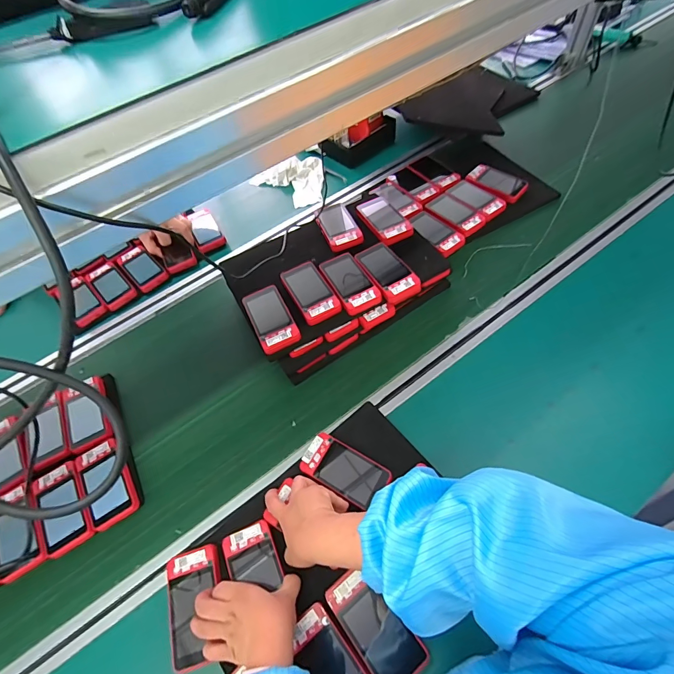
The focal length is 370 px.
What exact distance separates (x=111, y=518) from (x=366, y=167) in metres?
0.864

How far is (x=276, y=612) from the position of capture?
392 mm

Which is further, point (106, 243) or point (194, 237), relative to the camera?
point (194, 237)

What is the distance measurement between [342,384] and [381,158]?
1.973 feet

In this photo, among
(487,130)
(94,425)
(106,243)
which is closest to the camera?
(106,243)

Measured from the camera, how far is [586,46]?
0.955 metres

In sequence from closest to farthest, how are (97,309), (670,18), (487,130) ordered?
(97,309), (487,130), (670,18)

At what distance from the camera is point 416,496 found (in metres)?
0.325

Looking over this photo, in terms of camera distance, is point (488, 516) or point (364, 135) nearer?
point (488, 516)

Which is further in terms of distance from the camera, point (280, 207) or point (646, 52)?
point (646, 52)

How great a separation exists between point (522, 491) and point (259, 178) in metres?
0.868

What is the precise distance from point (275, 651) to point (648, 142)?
1.038 meters

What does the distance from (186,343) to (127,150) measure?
0.644 metres

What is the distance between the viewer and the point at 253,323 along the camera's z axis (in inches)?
23.49

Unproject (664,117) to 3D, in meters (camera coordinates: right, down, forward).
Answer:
(0.624, -0.418, 0.713)

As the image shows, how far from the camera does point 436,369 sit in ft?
2.020

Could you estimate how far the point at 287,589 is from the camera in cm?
43.3

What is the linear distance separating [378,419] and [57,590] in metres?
0.502

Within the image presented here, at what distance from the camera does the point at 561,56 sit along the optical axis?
3.218 feet

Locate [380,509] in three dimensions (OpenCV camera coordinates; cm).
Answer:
(3.8, 15.1, 32.7)

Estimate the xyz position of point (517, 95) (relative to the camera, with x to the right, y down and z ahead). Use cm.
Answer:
(46.4, -61.9, 95.9)

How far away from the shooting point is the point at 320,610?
1.447 ft

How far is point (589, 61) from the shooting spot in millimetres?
980
